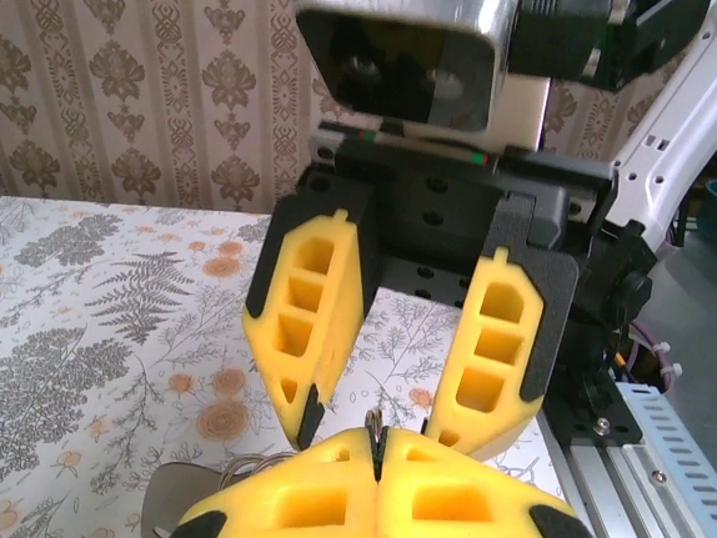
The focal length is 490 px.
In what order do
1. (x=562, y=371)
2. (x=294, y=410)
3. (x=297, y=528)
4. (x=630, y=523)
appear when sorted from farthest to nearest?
(x=562, y=371), (x=630, y=523), (x=294, y=410), (x=297, y=528)

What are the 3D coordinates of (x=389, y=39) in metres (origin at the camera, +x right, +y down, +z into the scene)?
(0.006, -0.047, 0.100)

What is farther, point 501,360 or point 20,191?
point 20,191

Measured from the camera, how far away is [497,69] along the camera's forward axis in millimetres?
98

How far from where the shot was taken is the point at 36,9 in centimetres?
58.4

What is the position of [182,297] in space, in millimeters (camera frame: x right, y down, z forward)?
(-180, 30, 501)

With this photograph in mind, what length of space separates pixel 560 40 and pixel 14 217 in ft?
2.28

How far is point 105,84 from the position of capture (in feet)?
2.07

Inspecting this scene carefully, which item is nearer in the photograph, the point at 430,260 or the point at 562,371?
the point at 430,260

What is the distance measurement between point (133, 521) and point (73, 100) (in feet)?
1.83

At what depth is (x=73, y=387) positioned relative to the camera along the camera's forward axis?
393mm

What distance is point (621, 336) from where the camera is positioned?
1.325 ft

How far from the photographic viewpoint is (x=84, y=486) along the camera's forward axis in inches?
12.76

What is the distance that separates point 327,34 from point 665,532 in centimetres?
38.6

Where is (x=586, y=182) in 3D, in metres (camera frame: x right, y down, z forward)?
(0.068, -0.026, 0.144)

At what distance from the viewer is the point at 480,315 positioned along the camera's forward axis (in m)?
0.12

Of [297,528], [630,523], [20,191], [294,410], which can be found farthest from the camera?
[20,191]

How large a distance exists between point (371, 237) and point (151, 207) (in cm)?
57.4

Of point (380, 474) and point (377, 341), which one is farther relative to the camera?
point (377, 341)

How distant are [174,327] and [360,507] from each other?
434 millimetres

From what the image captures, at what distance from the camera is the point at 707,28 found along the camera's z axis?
36.0 cm

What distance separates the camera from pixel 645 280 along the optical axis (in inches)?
14.15

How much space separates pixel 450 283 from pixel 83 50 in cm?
63.5
